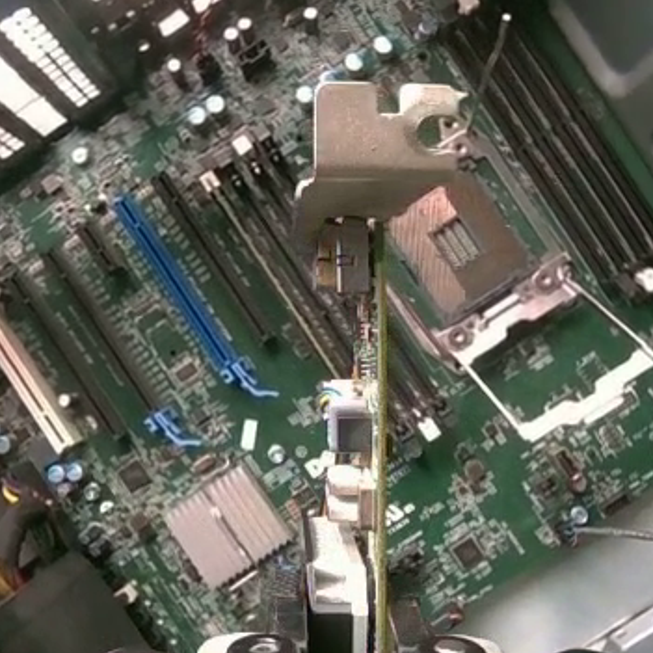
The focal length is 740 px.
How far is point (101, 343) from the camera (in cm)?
33.9
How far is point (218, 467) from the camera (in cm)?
33.8
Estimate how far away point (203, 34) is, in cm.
32.8
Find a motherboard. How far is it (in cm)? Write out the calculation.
Position in the image: (146, 346)
Opposite edges: (151, 47), (501, 585)
Apparent span = √((501 - 151)² + (585 - 47)²) = 642 px
Actual span ≈ 29.4 cm
Distance = focal length × actual span / apparent span = 740 × 29.4 / 642 = 33.9 cm
